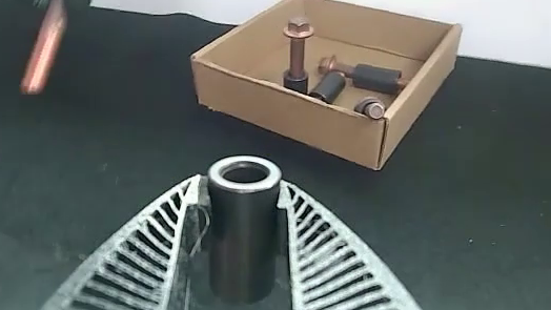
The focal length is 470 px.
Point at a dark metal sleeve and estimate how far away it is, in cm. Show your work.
Position in the image: (242, 228)
Edge pixels: (244, 156), (244, 303)
Apparent size = 303 - 156 = 147 px
Physical size: about 4.0 cm
Depth = focal length * physical size / apparent size = 470 * 4.0 / 147 = 12.8 cm
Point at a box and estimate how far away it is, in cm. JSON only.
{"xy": [333, 77], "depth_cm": 35.5}
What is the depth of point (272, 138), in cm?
33.6
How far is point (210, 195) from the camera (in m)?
0.125
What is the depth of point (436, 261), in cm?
24.5
